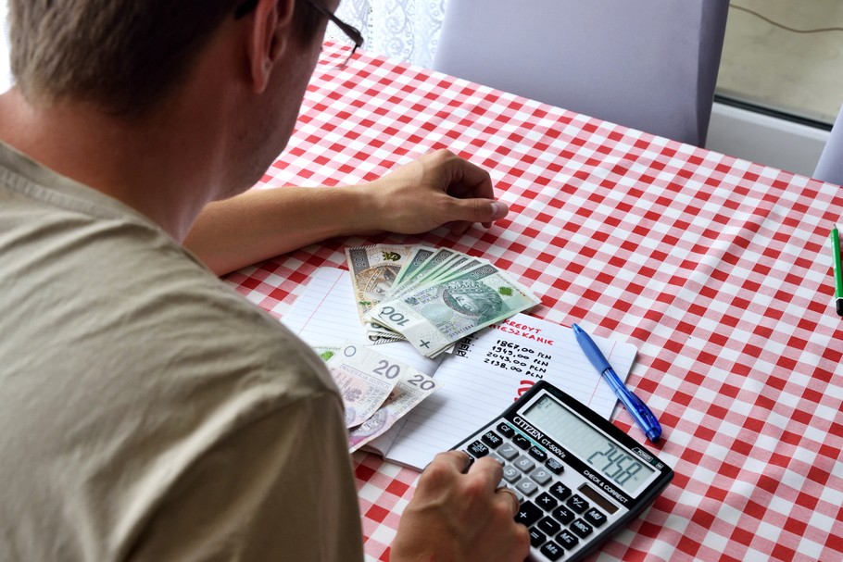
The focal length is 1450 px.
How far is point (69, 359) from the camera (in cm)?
81.8
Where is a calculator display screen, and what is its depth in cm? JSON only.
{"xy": [588, 443], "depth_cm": 112.2}
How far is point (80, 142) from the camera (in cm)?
90.2
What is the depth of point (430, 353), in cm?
120.8
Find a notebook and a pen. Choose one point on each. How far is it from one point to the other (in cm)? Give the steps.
Notebook: at (461, 370), depth ≈ 120.1 cm
Pen: at (619, 386), depth ≈ 118.0 cm
Offset across the image ≈ 12.8 cm
Depth offset = 120.1 − 118.0 = 2.1 cm
Straight-line distance = √(offset across the image² + depth offset²) = √(12.8² + 2.1²) = 13.0 cm
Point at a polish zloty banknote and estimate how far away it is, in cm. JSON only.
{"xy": [453, 308], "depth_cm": 125.3}
